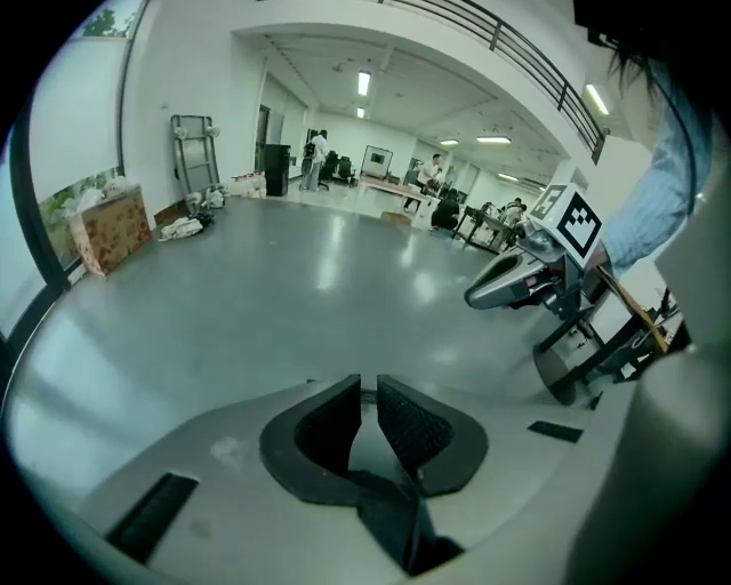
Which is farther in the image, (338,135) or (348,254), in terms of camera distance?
(338,135)

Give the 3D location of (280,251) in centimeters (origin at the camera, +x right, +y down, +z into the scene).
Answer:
(-63.6, -26.8, 113.4)

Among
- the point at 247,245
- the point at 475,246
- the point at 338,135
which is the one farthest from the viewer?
the point at 338,135

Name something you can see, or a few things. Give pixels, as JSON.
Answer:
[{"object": "cardboard box", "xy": [109, 229]}]

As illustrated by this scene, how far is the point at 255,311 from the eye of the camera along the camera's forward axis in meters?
0.72

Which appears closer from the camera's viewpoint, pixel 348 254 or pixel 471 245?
pixel 348 254

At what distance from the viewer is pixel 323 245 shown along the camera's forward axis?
1348 mm

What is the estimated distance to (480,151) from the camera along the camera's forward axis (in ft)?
14.18

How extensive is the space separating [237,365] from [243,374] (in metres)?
0.05

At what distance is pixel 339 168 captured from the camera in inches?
207.06

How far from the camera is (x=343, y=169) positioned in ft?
17.37

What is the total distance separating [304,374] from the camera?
0.57 meters

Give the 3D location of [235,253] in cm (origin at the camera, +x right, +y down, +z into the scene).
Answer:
(-91.8, -25.0, 99.9)

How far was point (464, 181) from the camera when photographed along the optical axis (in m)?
6.25

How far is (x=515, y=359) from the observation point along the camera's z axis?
2.800 ft

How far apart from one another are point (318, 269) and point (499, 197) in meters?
8.33

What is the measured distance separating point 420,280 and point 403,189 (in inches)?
69.43

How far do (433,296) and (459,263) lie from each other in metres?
0.91
